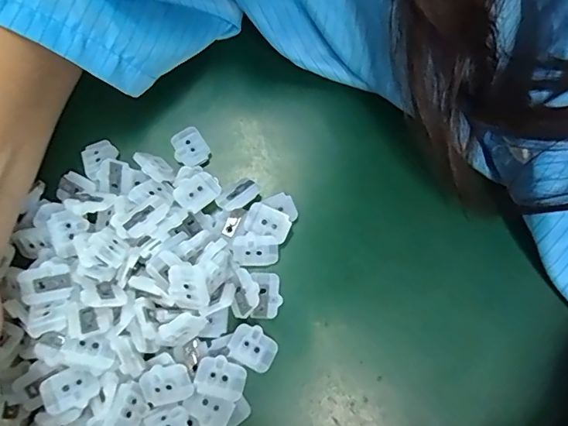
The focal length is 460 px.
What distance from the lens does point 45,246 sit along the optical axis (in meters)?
0.224

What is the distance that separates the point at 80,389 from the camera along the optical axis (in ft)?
0.640

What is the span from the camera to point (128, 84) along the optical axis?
8.81 inches

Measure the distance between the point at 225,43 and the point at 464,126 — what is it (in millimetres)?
138

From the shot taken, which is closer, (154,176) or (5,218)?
(5,218)

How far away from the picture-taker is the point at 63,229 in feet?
0.705

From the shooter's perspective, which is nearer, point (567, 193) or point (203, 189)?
point (567, 193)

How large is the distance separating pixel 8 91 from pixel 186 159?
0.276ft

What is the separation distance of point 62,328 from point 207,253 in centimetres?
6.9

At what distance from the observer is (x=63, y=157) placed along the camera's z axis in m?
0.235

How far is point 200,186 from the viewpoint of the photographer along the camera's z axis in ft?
0.751

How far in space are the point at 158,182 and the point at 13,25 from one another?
0.087 metres

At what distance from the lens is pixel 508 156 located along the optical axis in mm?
211

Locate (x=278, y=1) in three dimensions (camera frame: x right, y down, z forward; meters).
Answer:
(-0.003, -0.095, 0.208)

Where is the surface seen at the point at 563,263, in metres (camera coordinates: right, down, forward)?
(0.126, 0.023, 0.208)

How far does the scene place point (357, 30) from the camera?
0.719ft

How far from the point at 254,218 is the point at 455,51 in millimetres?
116

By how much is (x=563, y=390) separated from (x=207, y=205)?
0.611ft

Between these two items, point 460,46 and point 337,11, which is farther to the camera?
point 337,11

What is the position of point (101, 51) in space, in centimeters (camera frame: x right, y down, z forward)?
(-8.2, -7.3, 20.8)

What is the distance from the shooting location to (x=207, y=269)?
0.203 metres
